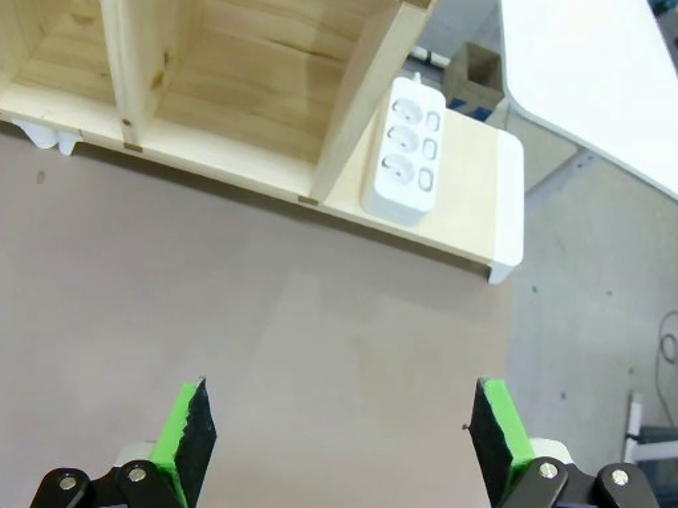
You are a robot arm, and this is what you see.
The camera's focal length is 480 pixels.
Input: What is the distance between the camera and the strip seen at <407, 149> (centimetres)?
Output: I'd estimate 51.3cm.
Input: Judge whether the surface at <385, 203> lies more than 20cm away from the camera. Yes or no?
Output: Yes
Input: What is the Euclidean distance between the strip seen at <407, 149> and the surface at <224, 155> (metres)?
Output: Close to 0.195m.
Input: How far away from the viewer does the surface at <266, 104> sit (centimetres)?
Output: It's roughly 50.6cm from the lens.
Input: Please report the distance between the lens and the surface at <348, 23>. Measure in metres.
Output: It's about 0.483m away.
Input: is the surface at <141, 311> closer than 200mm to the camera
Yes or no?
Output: No
